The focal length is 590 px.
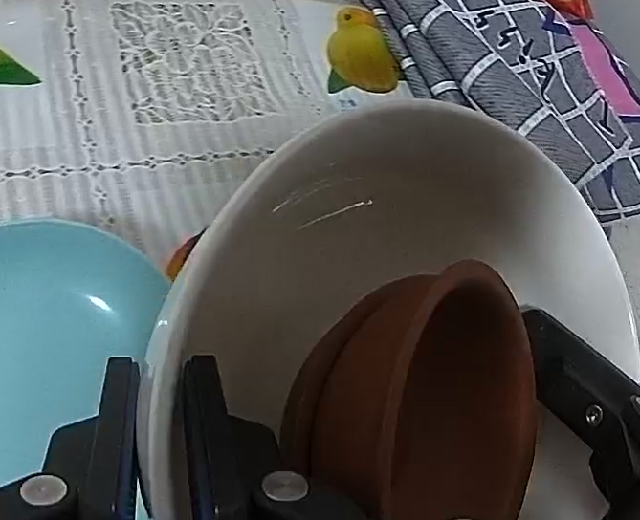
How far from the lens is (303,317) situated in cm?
13.3

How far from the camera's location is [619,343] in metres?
0.14

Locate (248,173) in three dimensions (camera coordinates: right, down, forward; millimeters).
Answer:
(-34, -41, 276)

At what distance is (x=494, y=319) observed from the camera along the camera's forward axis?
133mm

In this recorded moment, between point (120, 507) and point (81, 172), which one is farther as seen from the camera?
point (81, 172)

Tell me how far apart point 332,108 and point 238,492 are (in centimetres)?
26.7

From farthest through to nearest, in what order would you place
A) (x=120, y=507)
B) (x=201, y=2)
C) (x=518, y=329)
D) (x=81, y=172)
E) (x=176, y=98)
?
(x=201, y=2) → (x=176, y=98) → (x=81, y=172) → (x=518, y=329) → (x=120, y=507)

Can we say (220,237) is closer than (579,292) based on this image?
Yes

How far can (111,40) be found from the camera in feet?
0.88

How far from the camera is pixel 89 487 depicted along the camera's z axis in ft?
0.24

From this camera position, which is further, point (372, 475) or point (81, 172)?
point (81, 172)

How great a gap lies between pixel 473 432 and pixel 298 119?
208 millimetres

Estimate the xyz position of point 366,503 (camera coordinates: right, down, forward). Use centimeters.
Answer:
(1.0, 4.0, 9.3)

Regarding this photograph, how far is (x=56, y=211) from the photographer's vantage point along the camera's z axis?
22.3cm

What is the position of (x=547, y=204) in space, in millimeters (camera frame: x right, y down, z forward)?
(58, -13, 139)

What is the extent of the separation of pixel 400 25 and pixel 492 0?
3.39 inches

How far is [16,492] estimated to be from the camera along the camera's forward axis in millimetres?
69

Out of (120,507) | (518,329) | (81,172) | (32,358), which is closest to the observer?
(120,507)

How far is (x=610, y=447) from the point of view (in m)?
0.12

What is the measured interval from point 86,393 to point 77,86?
0.15 metres

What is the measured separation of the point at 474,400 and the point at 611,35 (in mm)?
631

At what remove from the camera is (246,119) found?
0.29m

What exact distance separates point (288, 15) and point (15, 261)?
222mm
